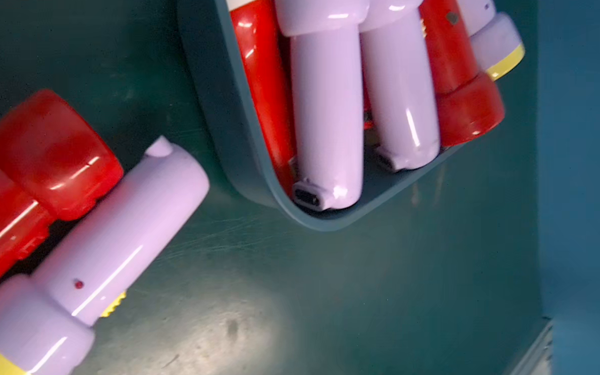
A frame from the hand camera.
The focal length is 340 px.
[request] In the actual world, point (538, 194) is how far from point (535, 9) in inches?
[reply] 10.2 inches
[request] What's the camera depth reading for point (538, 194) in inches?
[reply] 23.6 inches
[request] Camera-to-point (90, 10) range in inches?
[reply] 6.4 inches
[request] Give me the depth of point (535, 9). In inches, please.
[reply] 20.3 inches
